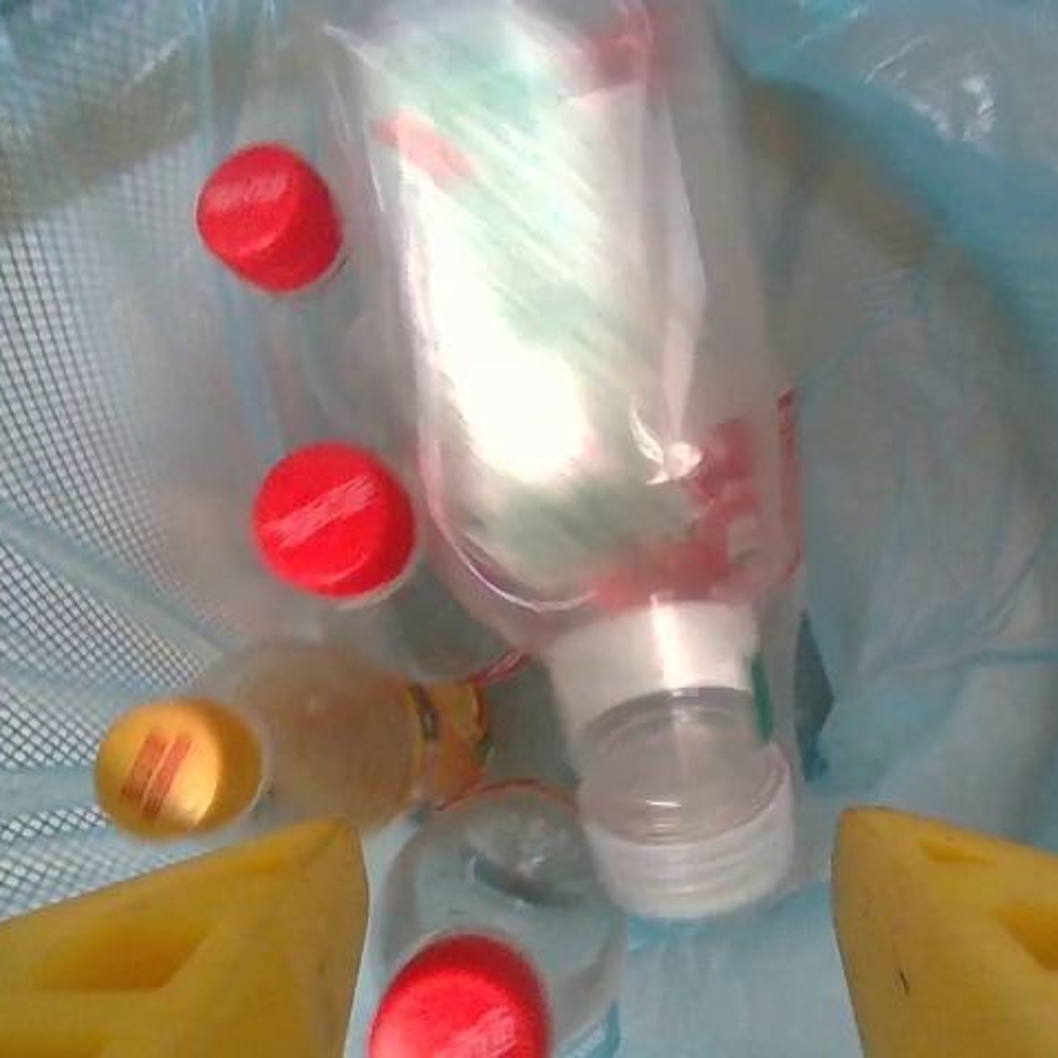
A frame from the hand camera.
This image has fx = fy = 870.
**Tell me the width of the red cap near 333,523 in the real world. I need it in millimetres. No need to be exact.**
The width across the red cap near 333,523 works out to 31 mm.

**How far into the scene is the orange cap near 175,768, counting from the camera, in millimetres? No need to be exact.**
The camera sees the orange cap near 175,768 at a depth of 182 mm.

